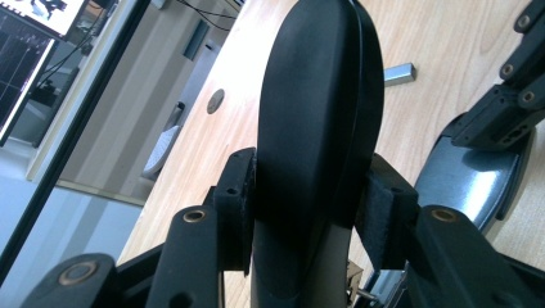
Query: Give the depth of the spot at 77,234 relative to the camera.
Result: 127.0 centimetres
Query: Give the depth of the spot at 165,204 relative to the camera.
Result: 47.9 centimetres
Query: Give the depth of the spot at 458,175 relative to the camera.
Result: 17.4 centimetres
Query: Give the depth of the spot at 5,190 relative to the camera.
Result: 109.8 centimetres
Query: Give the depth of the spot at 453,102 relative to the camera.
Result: 20.9 centimetres
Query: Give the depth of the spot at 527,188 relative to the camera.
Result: 16.2 centimetres
